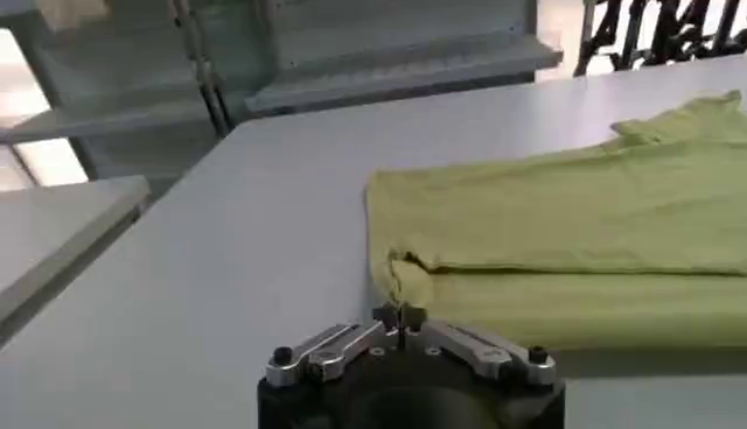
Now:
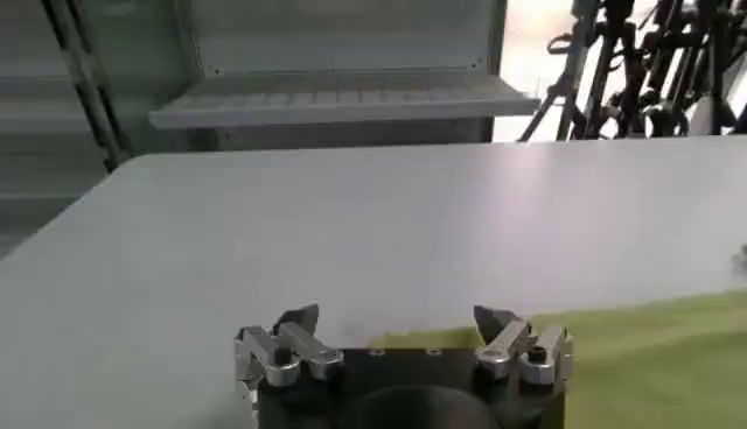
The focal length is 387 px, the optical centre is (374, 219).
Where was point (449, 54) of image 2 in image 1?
[489, 20]
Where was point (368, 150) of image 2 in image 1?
[392, 103]
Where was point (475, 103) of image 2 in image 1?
[504, 62]
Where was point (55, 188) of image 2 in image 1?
[184, 167]
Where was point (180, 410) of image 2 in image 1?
[279, 211]
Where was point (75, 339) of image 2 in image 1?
[231, 194]
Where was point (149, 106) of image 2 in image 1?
[246, 95]
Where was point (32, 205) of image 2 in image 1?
[170, 182]
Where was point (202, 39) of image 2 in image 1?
[280, 37]
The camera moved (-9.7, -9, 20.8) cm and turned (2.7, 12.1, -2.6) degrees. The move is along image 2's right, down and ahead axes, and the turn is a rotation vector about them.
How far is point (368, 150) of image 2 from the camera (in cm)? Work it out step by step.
Same point in image 1: (392, 103)
Lens distortion: small
Corrected for the turn = (392, 103) rotated by (-2.7, -12.1, 2.6) degrees = (315, 121)
Parallax in x = 315 - 368 = -53 px
Pixels from centre = 315 - 374 = -59 px
Depth = (focal length * move right - pixels from centre * move ahead) / parallax = (387 * (-9.7) - (-59) * 20.8) / (-53) = (-3753.9 - (-1227.2)) / (-53) = -2526.7 / (-53) = 47.7 cm
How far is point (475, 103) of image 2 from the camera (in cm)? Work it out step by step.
Same point in image 1: (504, 62)
Lens distortion: small
Corrected for the turn = (504, 62) rotated by (-2.7, -12.1, 2.6) degrees = (423, 94)
Parallax in x = 423 - 475 = -52 px
Pixels from centre = 423 - 374 = 49 px
Depth = (focal length * move right - pixels from centre * move ahead) / parallax = (387 * (-9.7) - 49 * 20.8) / (-52) = (-3753.9 - 1019.2) / (-52) = -4773.1 / (-52) = 91.8 cm
